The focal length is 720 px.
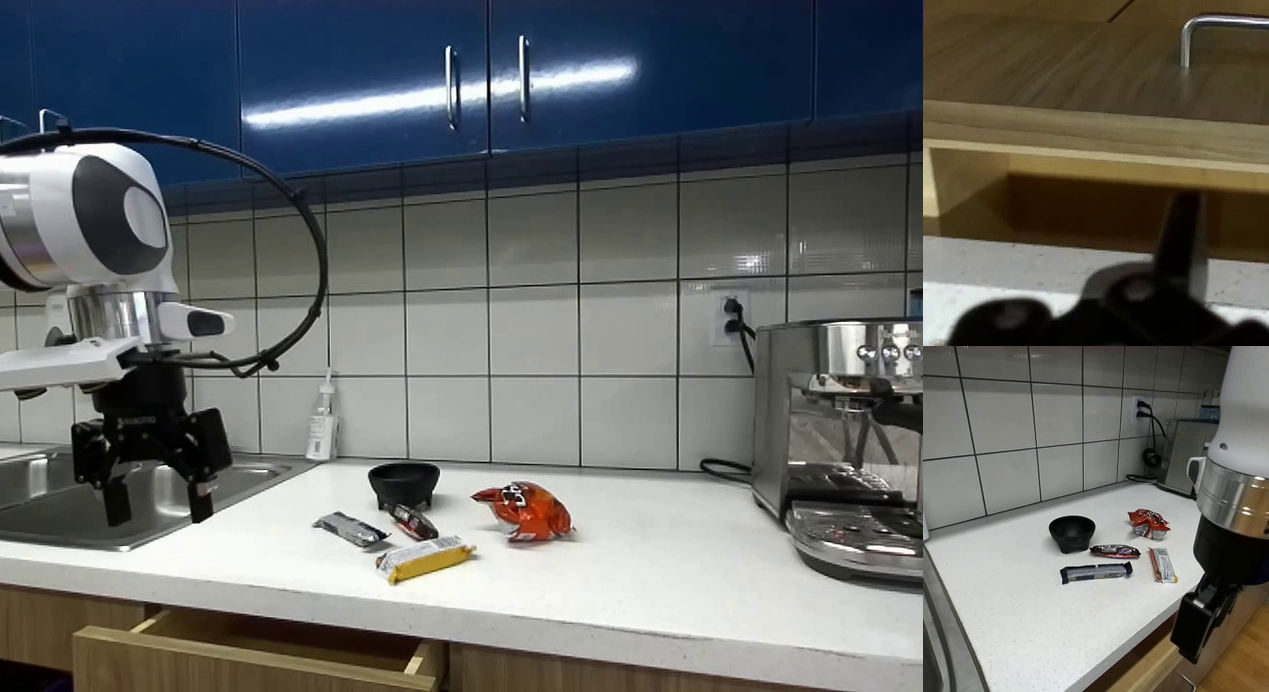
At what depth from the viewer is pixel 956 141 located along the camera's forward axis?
0.360 meters

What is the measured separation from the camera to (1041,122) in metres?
0.343

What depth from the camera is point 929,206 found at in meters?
0.407

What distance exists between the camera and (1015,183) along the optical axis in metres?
0.496

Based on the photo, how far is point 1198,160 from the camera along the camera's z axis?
0.335 metres

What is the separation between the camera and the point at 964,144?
36.8cm

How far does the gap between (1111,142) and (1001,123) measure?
0.169ft

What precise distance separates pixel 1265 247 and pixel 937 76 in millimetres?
223

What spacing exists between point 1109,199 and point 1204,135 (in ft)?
0.537

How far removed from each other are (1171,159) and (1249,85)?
0.061 meters

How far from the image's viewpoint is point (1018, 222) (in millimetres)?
507

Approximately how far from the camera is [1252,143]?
1.047 feet

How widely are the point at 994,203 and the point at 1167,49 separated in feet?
0.486

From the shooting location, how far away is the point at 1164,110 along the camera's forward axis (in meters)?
0.334

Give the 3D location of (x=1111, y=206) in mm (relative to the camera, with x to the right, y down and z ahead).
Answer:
(11, 22, 481)

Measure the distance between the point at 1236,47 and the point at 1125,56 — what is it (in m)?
0.066

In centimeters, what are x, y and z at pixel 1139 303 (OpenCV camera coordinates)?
(0.7, 2.0, 11.3)

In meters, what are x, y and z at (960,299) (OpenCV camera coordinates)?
(-0.057, 0.055, 0.343)
